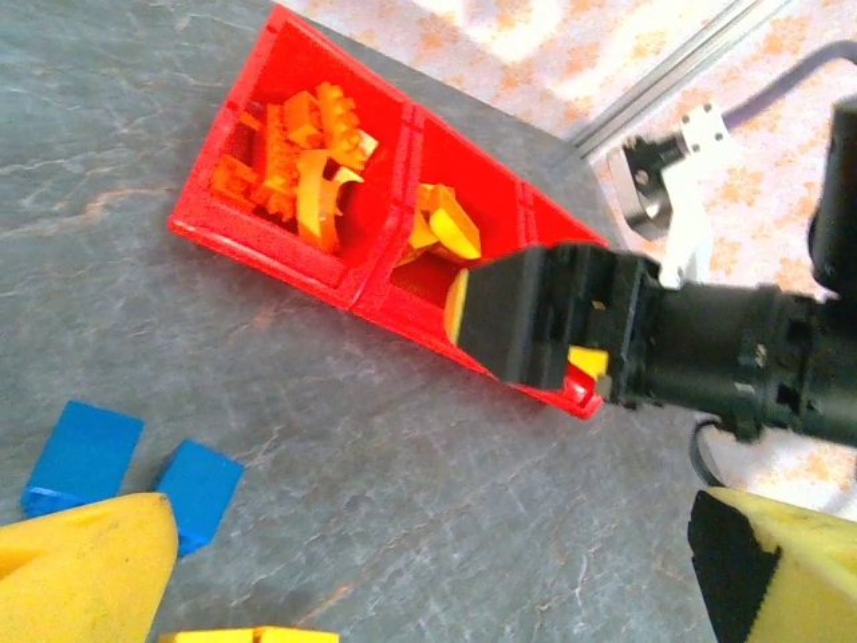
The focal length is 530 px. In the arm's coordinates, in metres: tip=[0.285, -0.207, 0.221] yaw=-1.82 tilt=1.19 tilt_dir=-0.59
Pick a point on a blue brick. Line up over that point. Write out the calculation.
Blue brick: at (87, 452)
Where the gripper would land: (129, 618)
Offset right in the image ≈ -0.041 m
Offset up in the image ≈ 0.056 m
Image right, in the arm's axes = (cos(yaw), sin(yaw)) = (cos(-1.82), sin(-1.82)) = (-0.247, -0.969)
Image up, in the arm's axes = (-sin(yaw), cos(yaw)) = (0.969, -0.247)
Move = offset right · image right + offset up · image up = -0.041 · (-0.247, -0.969) + 0.056 · (0.969, -0.247) = (0.064, 0.026) m
Goal = tip + move = (0.285, -0.207) + (0.064, 0.026) = (0.349, -0.181) m
Distance to move = √(0.064² + 0.026²) = 0.069 m
Lined up already (within 0.02 m)? 0.069 ≥ 0.02, so no
